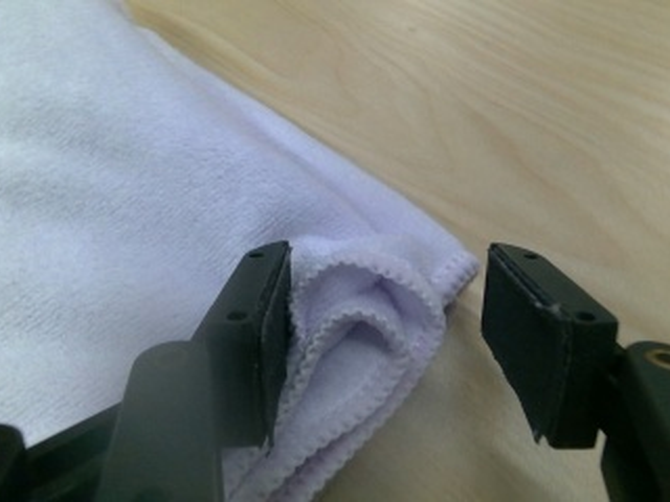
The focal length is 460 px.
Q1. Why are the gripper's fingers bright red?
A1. The gripper's fingers aren't bright red; they are black or dark grey.

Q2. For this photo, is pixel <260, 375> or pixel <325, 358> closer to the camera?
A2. pixel <260, 375>

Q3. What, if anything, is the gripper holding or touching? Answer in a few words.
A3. A folded part of the pale cloth

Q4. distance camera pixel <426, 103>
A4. around 15.6 centimetres

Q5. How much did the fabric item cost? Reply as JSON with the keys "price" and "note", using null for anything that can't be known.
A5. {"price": null, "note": "The price can't be told from the photo."}

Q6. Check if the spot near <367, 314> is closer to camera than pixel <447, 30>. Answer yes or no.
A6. yes

